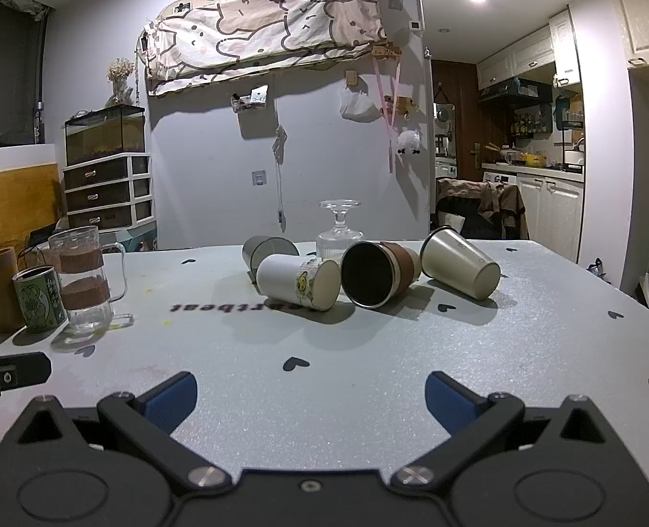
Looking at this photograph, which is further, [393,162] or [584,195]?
[584,195]

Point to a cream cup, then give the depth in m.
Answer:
(461, 263), 0.434 m

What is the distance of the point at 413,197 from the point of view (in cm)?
129.4

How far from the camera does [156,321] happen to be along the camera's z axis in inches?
16.18

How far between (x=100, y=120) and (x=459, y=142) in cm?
297.9

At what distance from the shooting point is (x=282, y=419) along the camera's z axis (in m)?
0.242

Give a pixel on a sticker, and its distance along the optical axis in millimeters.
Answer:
[302, 282], 405 millimeters

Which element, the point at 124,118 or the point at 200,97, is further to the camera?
the point at 200,97

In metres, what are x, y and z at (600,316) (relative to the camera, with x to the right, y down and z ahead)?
(0.360, 0.062, 0.357)

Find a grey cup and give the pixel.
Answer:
(268, 251)

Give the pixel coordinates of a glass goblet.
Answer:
(339,232)

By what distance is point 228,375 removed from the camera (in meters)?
0.298

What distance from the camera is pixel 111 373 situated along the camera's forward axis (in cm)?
29.3

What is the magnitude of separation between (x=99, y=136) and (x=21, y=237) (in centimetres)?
53.5

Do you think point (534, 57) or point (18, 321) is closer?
point (18, 321)

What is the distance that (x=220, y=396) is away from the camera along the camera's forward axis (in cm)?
26.8

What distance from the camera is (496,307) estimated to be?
1.341 ft

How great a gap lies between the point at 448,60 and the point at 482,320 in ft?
10.831

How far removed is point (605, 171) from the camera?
4.388ft

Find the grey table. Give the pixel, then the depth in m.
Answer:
[354, 361], 0.316 m

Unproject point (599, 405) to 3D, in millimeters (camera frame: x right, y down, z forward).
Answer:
(229, 112, 210)

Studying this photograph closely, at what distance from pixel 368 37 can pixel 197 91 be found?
0.669 meters
